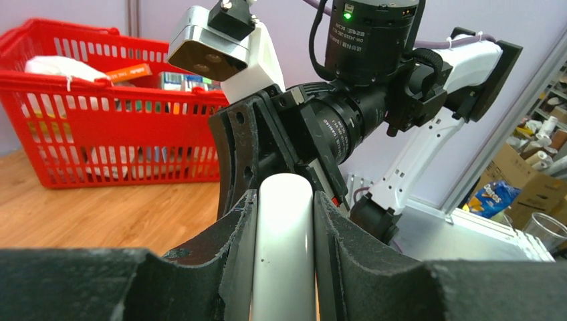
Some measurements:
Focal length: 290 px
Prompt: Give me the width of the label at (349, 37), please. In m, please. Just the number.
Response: 0.013

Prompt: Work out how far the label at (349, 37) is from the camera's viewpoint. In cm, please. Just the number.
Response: 19.3

